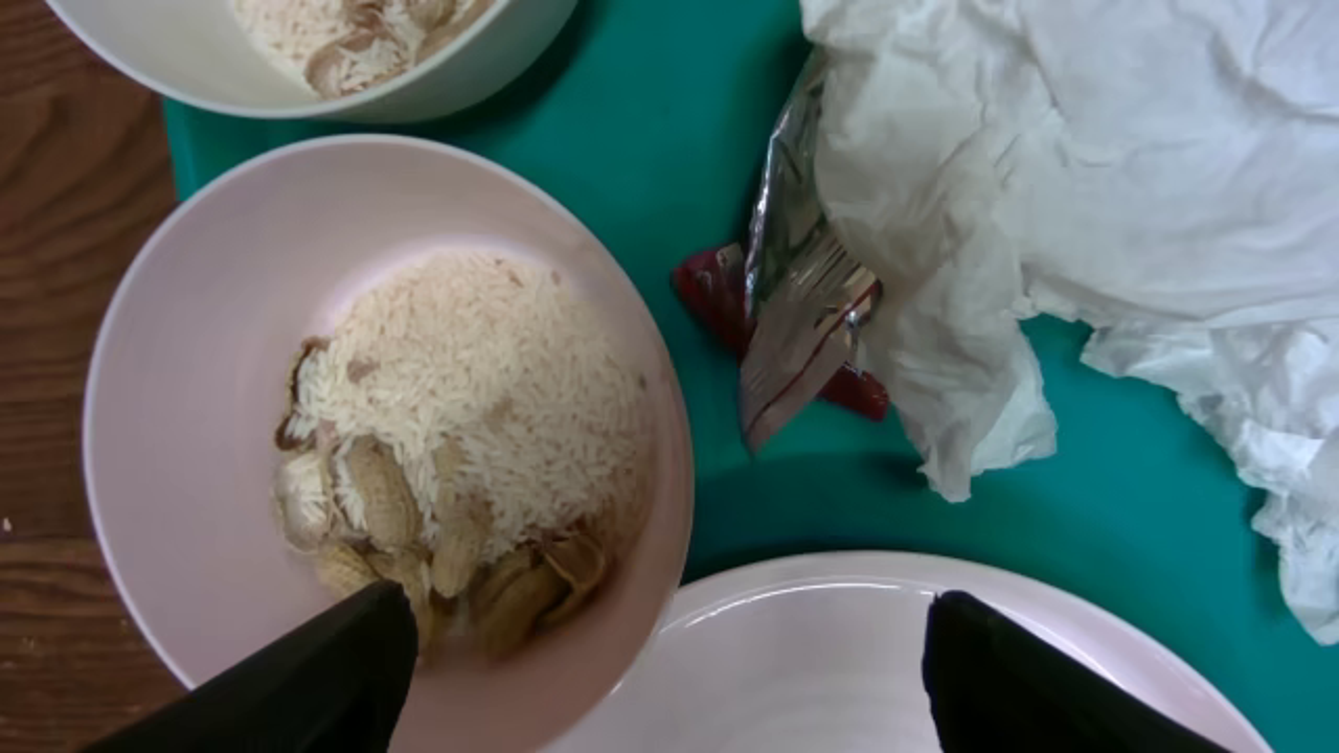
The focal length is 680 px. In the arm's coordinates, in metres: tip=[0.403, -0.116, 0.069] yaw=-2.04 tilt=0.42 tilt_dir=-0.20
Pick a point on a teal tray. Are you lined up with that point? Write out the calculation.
Teal tray: at (630, 124)
Going straight down, the gripper lands at: (686, 549)
Offset right in the picture ≈ -0.017 m
Offset up in the picture ≈ 0.089 m
Picture right, in the arm's axes = (cos(yaw), sin(yaw)) = (cos(-2.04), sin(-2.04)) = (-0.452, -0.892)
Picture up, in the arm's axes = (-sin(yaw), cos(yaw)) = (0.892, -0.452)
Move = offset right × picture right + offset up × picture up = -0.017 × (-0.452, -0.892) + 0.089 × (0.892, -0.452) = (0.087, -0.025) m
Target = tip + move = (0.403, -0.116) + (0.087, -0.025) = (0.490, -0.141) m
Length of the move = √(0.087² + (-0.025)²) = 0.091 m
Lined up (within 0.02 m)? 0.091 ≥ 0.02, so no
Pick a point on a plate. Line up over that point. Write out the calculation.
Plate: at (779, 670)
Going straight down, the gripper lands at: (686, 549)
Offset right in the picture ≈ 0.019 m
Offset up in the picture ≈ -0.038 m
Picture right, in the arm's axes = (cos(yaw), sin(yaw)) = (cos(-2.04), sin(-2.04)) = (-0.452, -0.892)
Picture up, in the arm's axes = (-sin(yaw), cos(yaw)) = (0.892, -0.452)
Move = offset right × picture right + offset up × picture up = 0.019 × (-0.452, -0.892) + (-0.038) × (0.892, -0.452) = (-0.042, 0.000) m
Target = tip + move = (0.403, -0.116) + (-0.042, 0.000) = (0.361, -0.116) m
Length of the move = √((-0.042)² + 0.000²) = 0.042 m
Lined up to begin with (within 0.02 m)? 0.042 ≥ 0.02, so no
